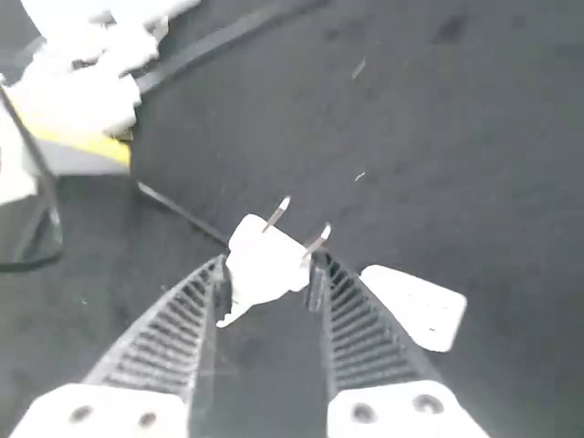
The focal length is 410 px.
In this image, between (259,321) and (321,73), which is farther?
(321,73)

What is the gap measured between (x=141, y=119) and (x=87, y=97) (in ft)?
0.10

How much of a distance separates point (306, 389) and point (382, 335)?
14.4cm

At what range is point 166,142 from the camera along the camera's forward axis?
0.830ft

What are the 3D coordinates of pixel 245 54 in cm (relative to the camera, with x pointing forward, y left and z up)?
(25.9, 2.6, 9.9)

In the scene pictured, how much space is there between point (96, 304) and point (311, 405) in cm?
13.3

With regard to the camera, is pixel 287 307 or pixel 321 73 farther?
pixel 321 73

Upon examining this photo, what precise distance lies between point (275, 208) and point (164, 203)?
66mm

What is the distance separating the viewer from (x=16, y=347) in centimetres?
23.7

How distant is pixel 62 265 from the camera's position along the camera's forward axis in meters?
0.24

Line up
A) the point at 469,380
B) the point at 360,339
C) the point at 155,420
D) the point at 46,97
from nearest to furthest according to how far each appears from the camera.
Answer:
the point at 155,420 → the point at 360,339 → the point at 469,380 → the point at 46,97

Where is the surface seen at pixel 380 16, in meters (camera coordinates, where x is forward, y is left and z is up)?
(0.257, -0.057, 0.121)

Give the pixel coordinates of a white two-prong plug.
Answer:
(265, 259)

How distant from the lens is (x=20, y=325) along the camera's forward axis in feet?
0.79

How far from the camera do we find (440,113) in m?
0.24

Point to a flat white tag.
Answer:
[411,307]

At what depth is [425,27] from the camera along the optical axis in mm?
253

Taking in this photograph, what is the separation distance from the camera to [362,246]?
0.23 m

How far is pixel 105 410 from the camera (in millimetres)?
73
